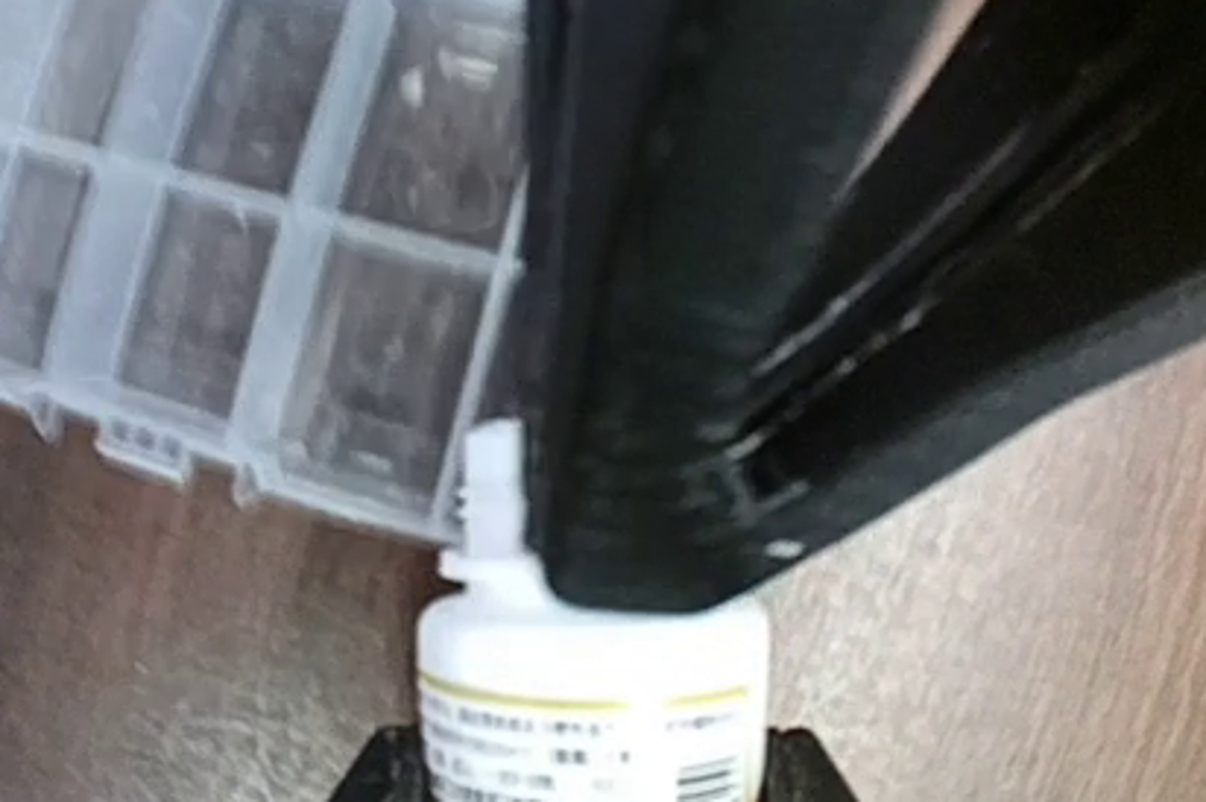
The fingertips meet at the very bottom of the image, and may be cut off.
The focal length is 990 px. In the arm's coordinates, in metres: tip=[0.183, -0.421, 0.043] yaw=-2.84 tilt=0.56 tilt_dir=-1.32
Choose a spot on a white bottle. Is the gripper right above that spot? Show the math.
White bottle: pixel (592, 736)
Spot straight below the gripper: (592, 780)
Gap right in the picture ≈ 0.000 m
Gap up in the picture ≈ 0.013 m
Picture right, in the arm's axes = (cos(yaw), sin(yaw)) = (cos(-2.84), sin(-2.84)) = (-0.955, -0.297)
Picture up, in the arm's axes = (-sin(yaw), cos(yaw)) = (0.297, -0.955)
Move = gap right × picture right + gap up × picture up = 0.000 × (-0.955, -0.297) + 0.013 × (0.297, -0.955) = (0.004, -0.012) m
Goal = tip + move = (0.183, -0.421) + (0.004, -0.012) = (0.187, -0.433) m
Distance to move = √(0.004² + (-0.012)²) = 0.013 m
Lined up (within 0.02 m)? 0.013 < 0.02, so yes
